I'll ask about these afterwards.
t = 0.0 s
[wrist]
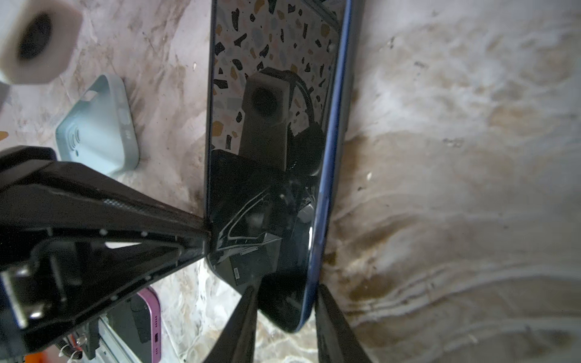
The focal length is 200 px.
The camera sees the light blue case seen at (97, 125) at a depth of 19.5 centimeters.
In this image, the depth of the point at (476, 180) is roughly 6.5 centimeters.
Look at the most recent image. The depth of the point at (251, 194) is 9.8 centimeters.
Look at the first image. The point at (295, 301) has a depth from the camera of 8.9 centimeters.
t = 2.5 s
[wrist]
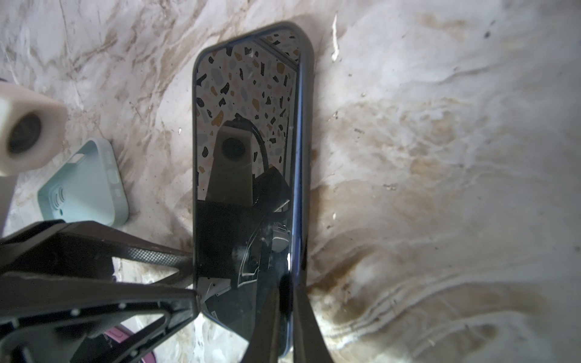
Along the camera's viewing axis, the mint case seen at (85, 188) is 20.5 centimeters out.
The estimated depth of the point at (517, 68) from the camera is 6.9 centimeters.
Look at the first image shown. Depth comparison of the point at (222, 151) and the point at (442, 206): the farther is the point at (222, 151).
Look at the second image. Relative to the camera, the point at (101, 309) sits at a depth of 8.9 centimeters.
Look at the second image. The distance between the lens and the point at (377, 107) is 8.7 centimeters.
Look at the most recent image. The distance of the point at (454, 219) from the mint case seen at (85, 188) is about 29.7 centimeters.
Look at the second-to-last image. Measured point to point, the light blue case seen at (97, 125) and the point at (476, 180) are 27.9 centimeters apart.
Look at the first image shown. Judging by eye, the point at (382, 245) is 8.1 centimeters from the camera.
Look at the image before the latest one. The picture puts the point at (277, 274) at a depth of 9.3 centimeters.
